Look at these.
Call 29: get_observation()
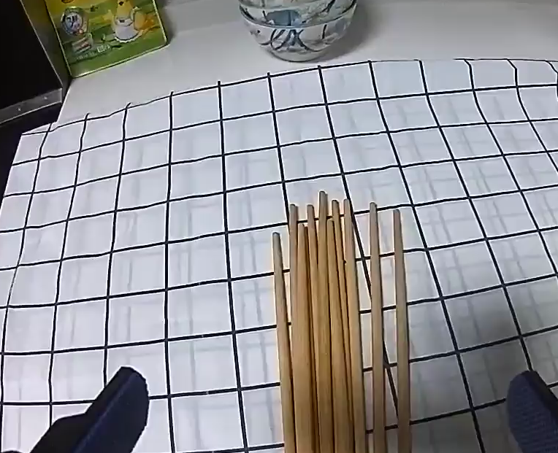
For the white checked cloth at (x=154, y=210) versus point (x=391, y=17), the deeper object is point (x=391, y=17).
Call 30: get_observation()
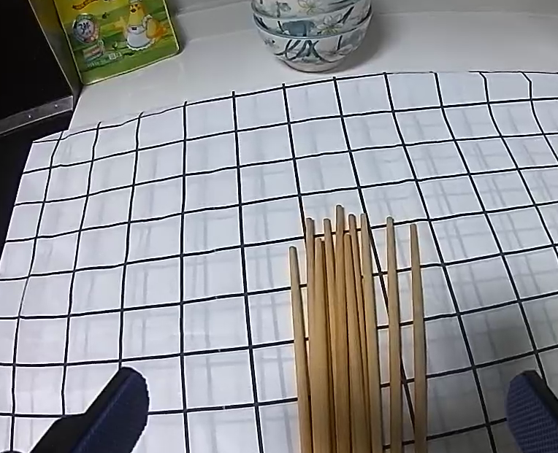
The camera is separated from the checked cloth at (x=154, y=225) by 355 millimeters.
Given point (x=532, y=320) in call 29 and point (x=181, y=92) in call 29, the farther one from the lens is point (x=181, y=92) in call 29.
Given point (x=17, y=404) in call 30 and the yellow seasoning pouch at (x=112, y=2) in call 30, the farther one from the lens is the yellow seasoning pouch at (x=112, y=2) in call 30.
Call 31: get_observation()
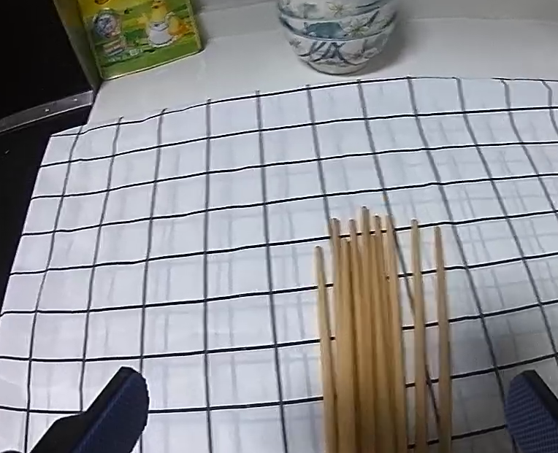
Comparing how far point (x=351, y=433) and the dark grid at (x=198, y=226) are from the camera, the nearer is point (x=351, y=433).
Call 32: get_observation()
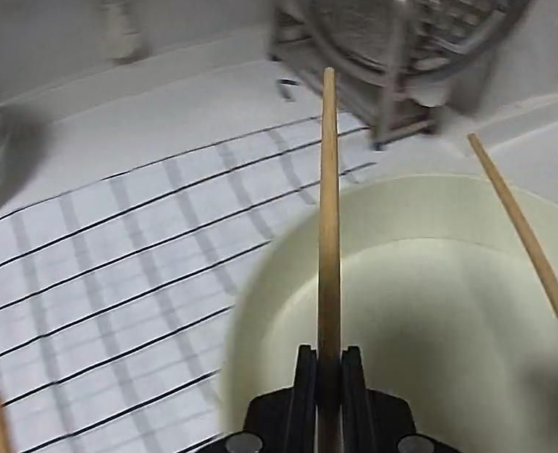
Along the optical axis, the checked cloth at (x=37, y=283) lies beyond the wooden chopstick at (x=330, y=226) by 167 millimeters.
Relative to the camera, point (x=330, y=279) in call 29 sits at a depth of 300 millimeters.
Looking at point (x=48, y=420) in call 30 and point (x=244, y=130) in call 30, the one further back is point (x=244, y=130) in call 30.
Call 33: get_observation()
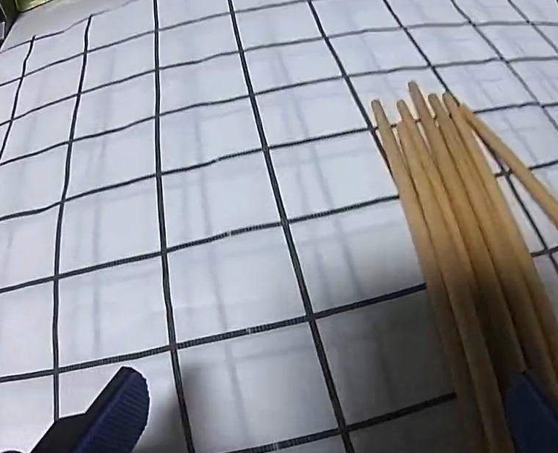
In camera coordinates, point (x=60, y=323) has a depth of 154 millimeters.
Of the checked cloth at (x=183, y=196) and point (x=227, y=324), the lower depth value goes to point (x=227, y=324).
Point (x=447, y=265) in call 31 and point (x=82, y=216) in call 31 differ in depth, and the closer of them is point (x=447, y=265) in call 31.
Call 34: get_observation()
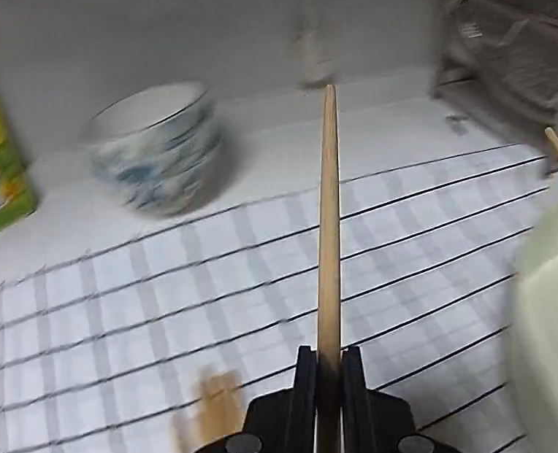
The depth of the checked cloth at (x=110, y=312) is 338 millimeters.
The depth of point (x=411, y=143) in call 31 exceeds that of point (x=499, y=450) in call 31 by 148 millimeters.
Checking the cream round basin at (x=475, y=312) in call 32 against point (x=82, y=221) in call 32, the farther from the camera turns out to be point (x=82, y=221) in call 32.
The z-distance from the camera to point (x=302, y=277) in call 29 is 305 millimeters.
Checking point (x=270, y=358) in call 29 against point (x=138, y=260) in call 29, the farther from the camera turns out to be point (x=138, y=260) in call 29.
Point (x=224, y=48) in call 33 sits 237 millimeters from the camera.
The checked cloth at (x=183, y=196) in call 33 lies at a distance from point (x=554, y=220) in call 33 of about 152 millimeters.
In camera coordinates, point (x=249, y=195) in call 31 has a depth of 362 millimeters.
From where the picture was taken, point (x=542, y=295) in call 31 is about 281 millimeters away.
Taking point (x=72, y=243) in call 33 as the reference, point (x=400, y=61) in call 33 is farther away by 46 millimeters.
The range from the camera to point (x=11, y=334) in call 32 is 285 millimeters.
